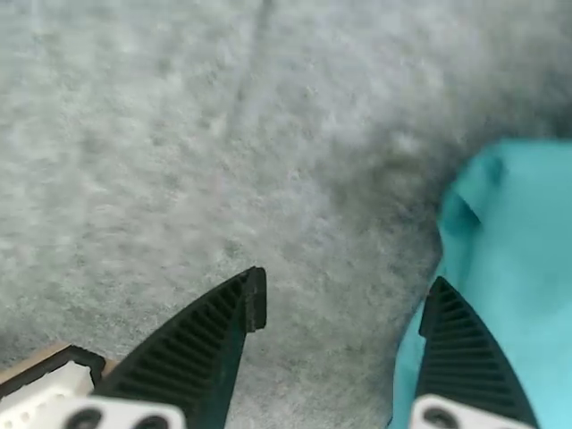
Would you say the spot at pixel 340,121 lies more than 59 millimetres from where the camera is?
Yes.
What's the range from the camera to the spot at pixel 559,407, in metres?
About 0.156 metres.
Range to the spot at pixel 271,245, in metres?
About 0.166 metres.
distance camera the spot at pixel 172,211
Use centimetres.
About 16.0 centimetres.
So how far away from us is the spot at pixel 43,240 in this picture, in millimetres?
About 165 millimetres.
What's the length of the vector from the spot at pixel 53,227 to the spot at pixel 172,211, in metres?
About 0.049 metres.
